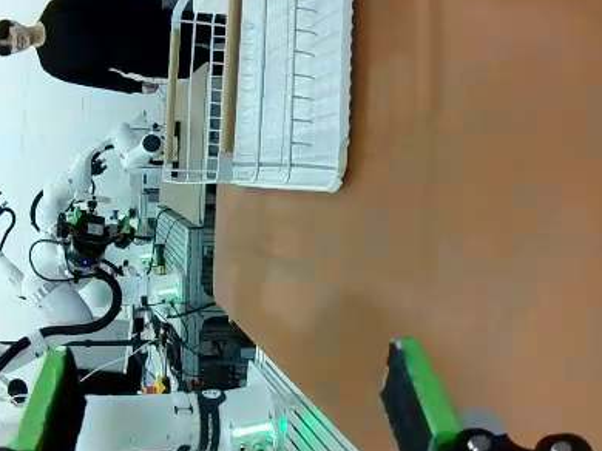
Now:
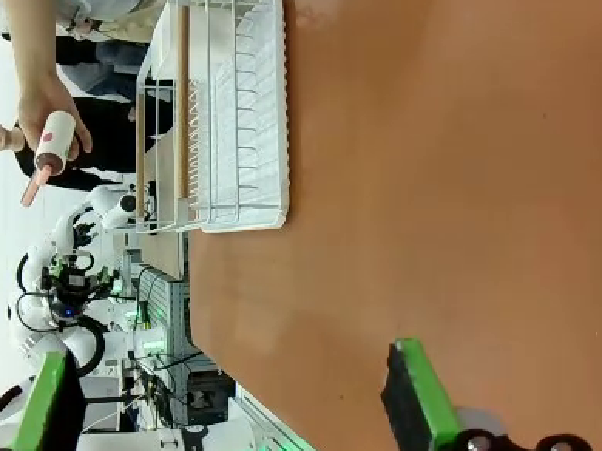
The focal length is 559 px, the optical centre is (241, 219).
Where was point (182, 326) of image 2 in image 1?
[200, 275]
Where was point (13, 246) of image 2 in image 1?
[28, 180]
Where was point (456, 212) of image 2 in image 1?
[572, 205]
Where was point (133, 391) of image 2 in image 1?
[143, 335]
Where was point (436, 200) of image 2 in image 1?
[546, 186]
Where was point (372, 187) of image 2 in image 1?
[459, 159]
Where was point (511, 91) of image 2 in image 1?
out of view
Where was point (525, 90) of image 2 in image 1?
out of view
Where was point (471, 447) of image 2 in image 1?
on the gripper
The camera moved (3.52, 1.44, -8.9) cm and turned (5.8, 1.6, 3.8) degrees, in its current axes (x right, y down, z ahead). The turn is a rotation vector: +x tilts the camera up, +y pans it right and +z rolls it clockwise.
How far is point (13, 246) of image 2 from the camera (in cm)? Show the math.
Match in image 1: (28, 180)
Lens distortion: too large to triangulate
Estimated depth ≈ 407.6 cm
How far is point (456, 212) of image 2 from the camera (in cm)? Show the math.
Match in image 1: (572, 205)
Lens distortion: too large to triangulate
Estimated depth ≈ 39.8 cm
